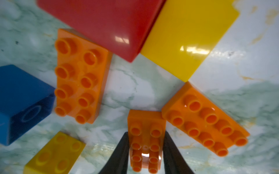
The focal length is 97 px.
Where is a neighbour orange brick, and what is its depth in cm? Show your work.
Location: (203, 120)
Endpoints: (173, 97), (231, 146)
Span in the image = √((231 − 173)² + (146 − 97)²) = 76 px
Physical span ≈ 6.1 cm
Depth = focal length × physical span / span in the image = 97 × 6.1 / 76 = 7.8 cm
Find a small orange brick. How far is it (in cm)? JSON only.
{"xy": [146, 143], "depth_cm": 8.5}
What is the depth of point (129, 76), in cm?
7.5
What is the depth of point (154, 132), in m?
0.08
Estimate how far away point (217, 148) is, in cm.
7.8
